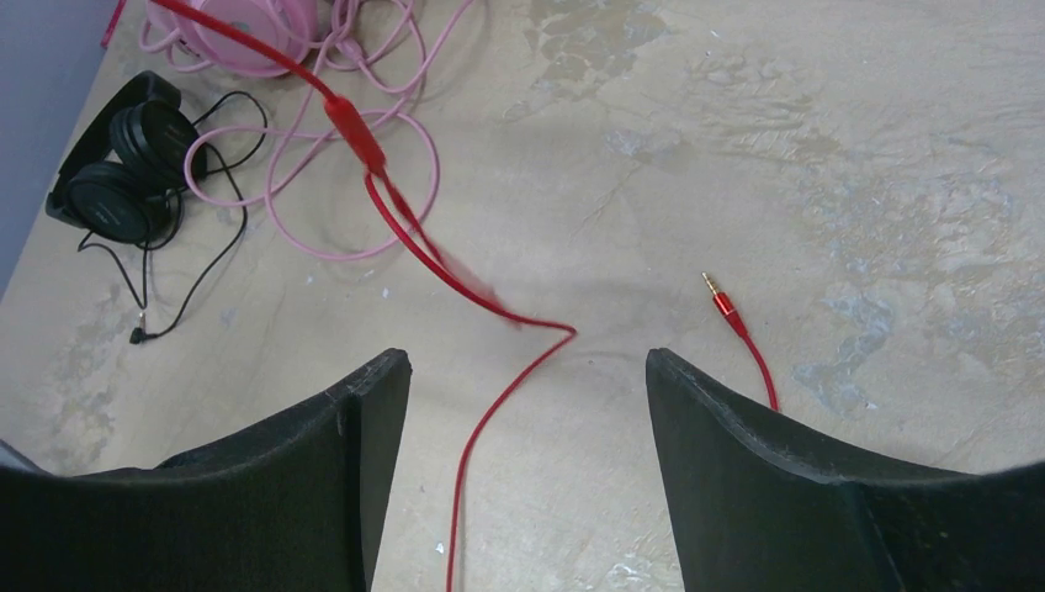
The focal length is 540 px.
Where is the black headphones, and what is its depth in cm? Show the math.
Location: (110, 196)
Edges: (98, 234), (167, 82)
Size in pixels = √((167 - 98)² + (234 - 82)²) = 167 px
True size ≈ 14.4 cm
Depth = focal length · true size / size in pixels = 540 · 14.4 / 167 = 46.6 cm
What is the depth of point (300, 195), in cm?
41.8
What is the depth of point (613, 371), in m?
0.294
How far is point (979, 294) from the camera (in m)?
0.238
